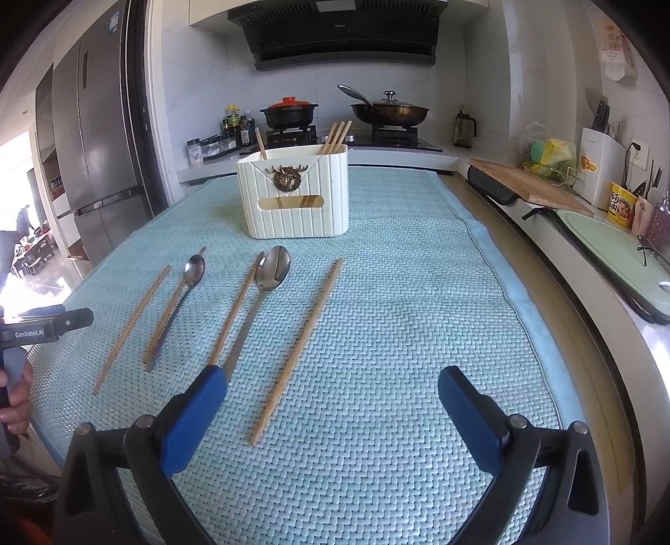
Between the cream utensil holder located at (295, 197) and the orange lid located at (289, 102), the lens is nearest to the cream utensil holder.
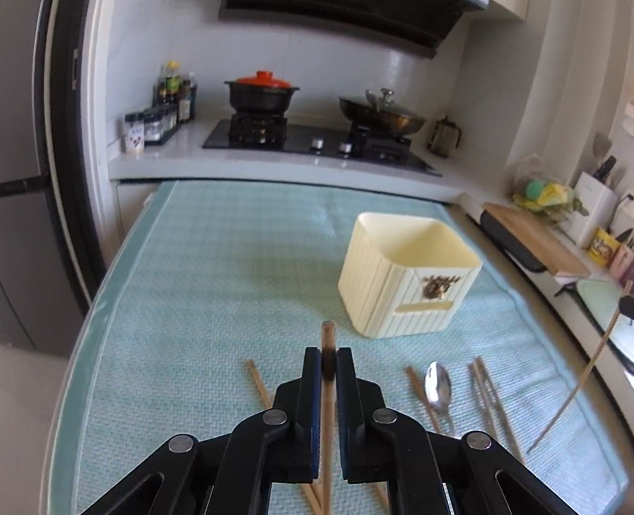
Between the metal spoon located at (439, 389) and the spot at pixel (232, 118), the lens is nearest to the metal spoon located at (439, 389).
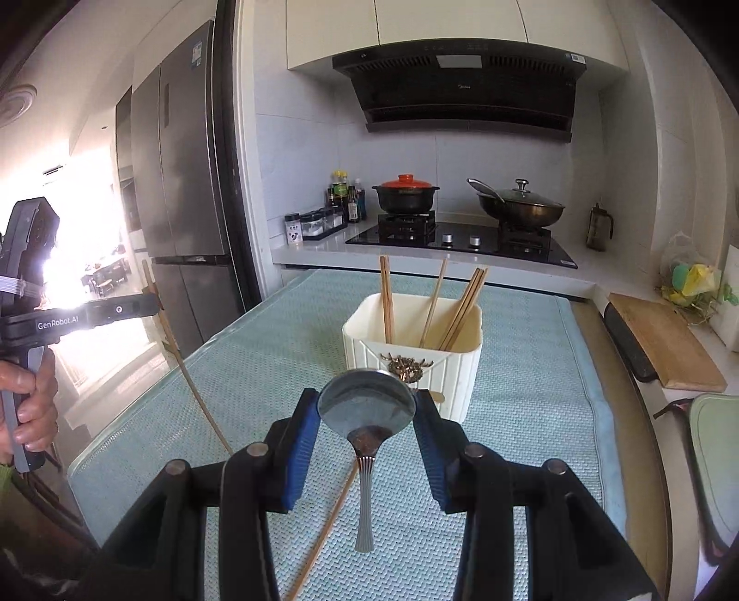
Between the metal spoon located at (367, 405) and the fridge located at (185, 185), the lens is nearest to the metal spoon.
